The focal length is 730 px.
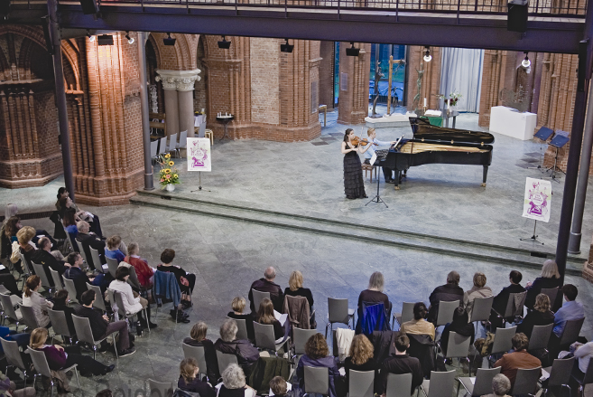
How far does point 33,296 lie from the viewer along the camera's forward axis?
9468 millimetres

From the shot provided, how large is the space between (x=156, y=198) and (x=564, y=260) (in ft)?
29.5

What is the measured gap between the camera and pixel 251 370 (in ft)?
27.2

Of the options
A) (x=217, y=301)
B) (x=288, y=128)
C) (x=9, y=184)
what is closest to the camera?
(x=217, y=301)

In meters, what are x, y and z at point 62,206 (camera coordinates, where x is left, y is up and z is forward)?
(4.06, -0.14, 12.77)

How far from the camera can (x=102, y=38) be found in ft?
45.5

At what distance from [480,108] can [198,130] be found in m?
9.05

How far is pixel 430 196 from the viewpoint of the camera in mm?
16139

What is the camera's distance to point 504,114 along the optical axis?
2166 cm

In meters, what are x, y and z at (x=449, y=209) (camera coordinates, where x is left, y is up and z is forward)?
(-3.22, -0.23, 15.28)

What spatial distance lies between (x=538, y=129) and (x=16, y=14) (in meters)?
13.4

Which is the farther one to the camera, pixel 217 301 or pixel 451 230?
pixel 451 230

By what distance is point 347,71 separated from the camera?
2313cm

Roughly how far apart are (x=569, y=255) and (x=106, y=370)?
324 inches

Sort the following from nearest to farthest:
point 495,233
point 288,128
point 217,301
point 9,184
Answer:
point 217,301, point 495,233, point 9,184, point 288,128

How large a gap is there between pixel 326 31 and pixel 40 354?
21.0 ft

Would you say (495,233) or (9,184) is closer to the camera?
(495,233)

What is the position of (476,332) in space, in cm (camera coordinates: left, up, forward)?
(-256, -190, 1033)

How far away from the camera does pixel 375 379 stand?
26.9 feet

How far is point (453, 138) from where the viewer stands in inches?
670

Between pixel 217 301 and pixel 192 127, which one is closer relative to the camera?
pixel 217 301

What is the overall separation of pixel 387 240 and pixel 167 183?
5.38 m

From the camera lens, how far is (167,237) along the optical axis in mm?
14161
